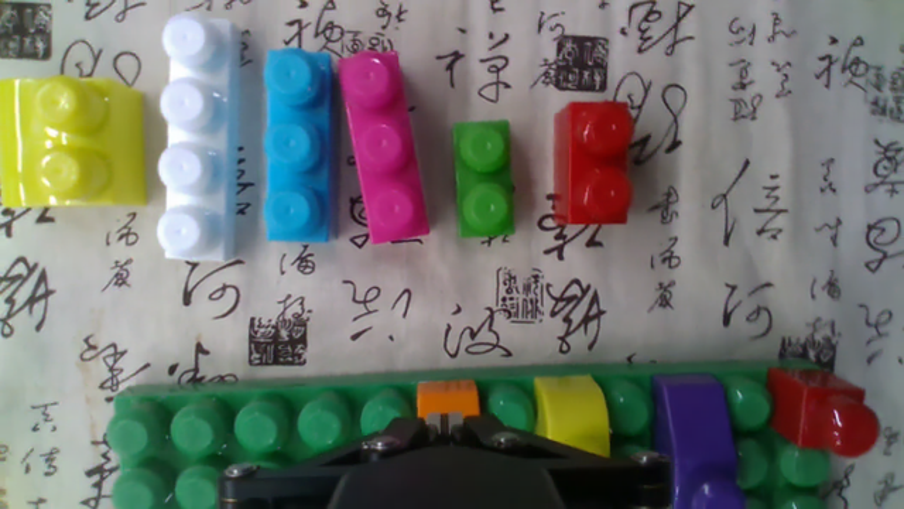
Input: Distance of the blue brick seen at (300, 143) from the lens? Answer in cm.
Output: Roughly 30.0 cm.
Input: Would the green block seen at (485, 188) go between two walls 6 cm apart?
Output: Yep.
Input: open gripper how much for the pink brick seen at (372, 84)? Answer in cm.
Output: Roughly 2.8 cm.
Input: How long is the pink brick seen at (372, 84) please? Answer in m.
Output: Roughly 0.090 m.
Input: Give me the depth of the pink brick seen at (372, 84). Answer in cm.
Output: Roughly 30.0 cm.
